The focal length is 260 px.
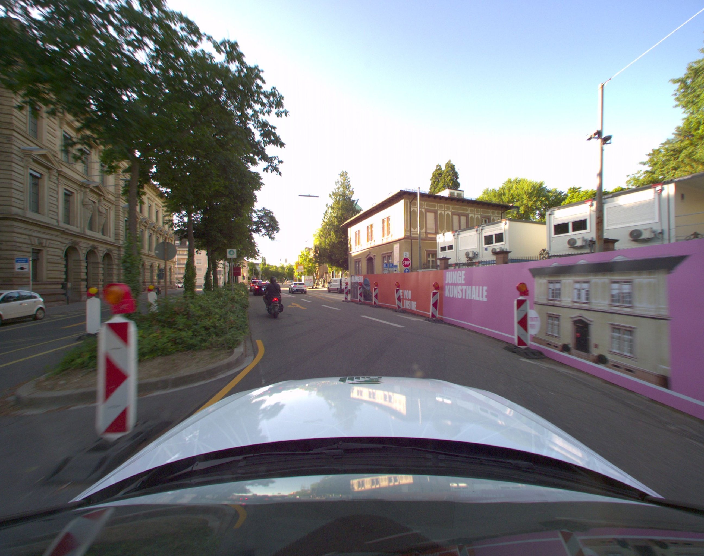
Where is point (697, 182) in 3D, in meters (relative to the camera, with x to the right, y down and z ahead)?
(15.04, -4.07, 11.62)

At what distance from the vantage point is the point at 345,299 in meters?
22.5

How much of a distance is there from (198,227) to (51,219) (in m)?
13.3

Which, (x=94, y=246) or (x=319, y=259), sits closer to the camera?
(x=94, y=246)

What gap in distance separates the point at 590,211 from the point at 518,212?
36.9 metres

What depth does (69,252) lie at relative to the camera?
22077 millimetres

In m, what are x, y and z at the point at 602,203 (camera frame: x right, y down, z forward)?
(11.22, -3.30, 12.04)

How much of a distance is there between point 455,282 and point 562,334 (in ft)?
14.7

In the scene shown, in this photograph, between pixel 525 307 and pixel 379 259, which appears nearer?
pixel 525 307

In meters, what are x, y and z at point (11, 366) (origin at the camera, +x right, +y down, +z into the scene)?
(-6.72, 1.72, 5.11)

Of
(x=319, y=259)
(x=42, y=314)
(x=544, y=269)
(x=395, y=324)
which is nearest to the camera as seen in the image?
(x=544, y=269)

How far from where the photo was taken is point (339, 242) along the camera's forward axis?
4378 cm

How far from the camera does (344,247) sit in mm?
42469

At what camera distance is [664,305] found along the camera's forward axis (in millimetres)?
3242

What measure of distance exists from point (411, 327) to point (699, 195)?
51.9ft

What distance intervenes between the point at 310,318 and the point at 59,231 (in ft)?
76.4

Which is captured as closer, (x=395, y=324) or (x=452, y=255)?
(x=395, y=324)

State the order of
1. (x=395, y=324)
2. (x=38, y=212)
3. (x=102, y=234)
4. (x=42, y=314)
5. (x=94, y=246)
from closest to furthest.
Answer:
(x=395, y=324)
(x=42, y=314)
(x=38, y=212)
(x=94, y=246)
(x=102, y=234)

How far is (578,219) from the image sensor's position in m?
14.4

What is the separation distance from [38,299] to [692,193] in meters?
31.5

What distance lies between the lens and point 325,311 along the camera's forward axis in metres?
12.9

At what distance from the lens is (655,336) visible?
131 inches

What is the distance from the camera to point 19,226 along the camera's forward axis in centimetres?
1623
